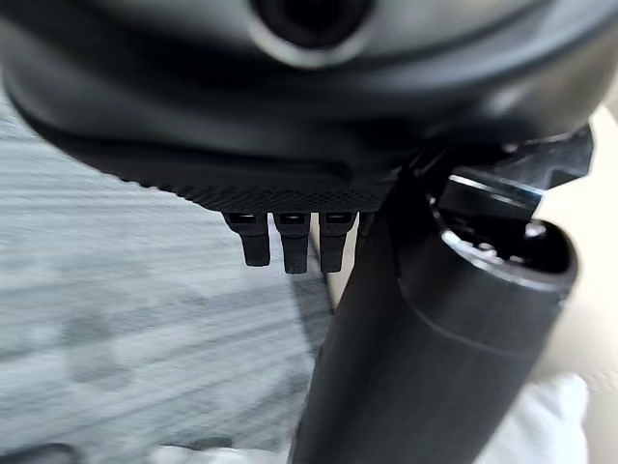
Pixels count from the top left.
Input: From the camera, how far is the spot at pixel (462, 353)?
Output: 5.7 cm
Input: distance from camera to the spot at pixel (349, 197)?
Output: 8.4 cm
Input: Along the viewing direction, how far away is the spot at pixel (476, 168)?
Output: 5.8 cm
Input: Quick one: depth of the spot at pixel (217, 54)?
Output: 4.6 cm
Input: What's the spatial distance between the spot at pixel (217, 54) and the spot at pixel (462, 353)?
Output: 6.8 cm
